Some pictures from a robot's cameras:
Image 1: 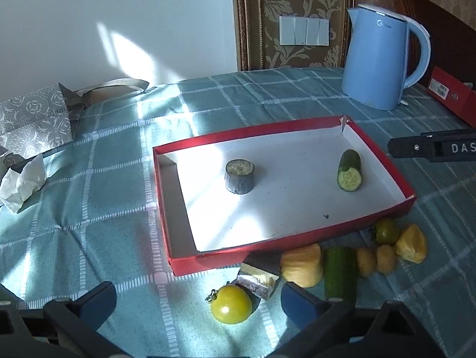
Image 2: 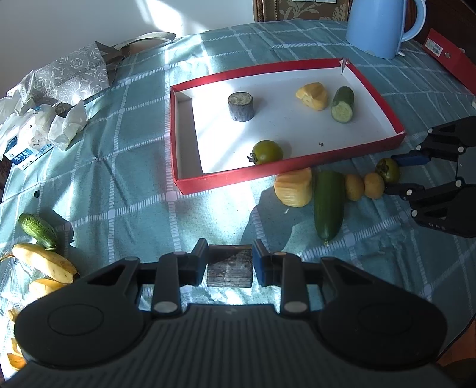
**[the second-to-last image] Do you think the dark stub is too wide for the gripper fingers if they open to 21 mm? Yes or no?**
Yes.

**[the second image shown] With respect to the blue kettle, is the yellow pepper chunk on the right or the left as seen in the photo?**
Left.

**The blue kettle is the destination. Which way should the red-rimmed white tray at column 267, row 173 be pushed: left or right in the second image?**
Right.

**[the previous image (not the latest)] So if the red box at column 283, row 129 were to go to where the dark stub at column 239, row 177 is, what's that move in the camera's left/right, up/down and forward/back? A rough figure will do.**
81 mm left, 86 mm down and 72 mm back.

